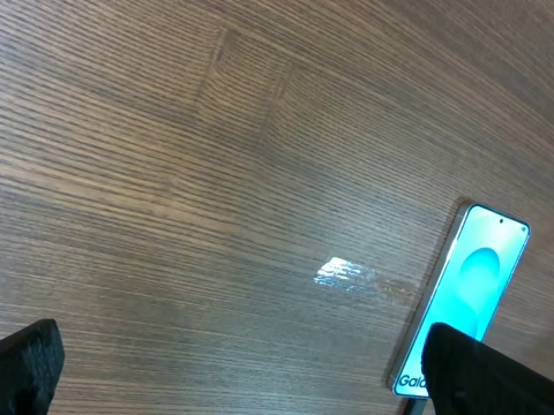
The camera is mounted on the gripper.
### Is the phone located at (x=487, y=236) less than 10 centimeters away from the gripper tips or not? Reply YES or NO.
NO

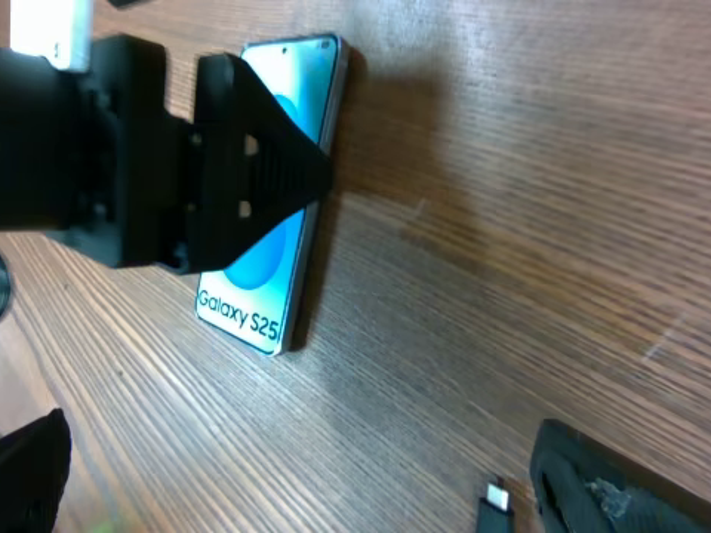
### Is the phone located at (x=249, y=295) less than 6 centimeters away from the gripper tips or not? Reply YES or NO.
NO

